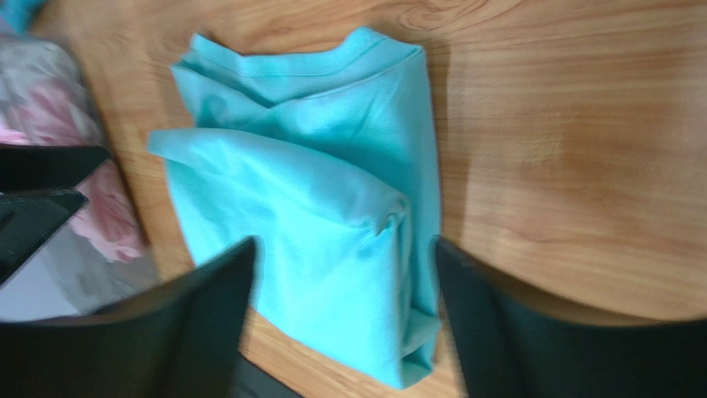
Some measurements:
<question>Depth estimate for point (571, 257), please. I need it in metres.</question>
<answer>approximately 0.170 m</answer>
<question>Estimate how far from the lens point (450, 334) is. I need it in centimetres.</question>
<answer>approximately 12.1 cm</answer>
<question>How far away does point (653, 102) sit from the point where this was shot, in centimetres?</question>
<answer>approximately 13.3 cm</answer>
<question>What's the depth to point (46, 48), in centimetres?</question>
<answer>approximately 45.0 cm</answer>
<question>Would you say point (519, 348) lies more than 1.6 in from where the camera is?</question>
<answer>yes</answer>
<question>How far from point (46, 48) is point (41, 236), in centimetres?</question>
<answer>approximately 37.2 cm</answer>
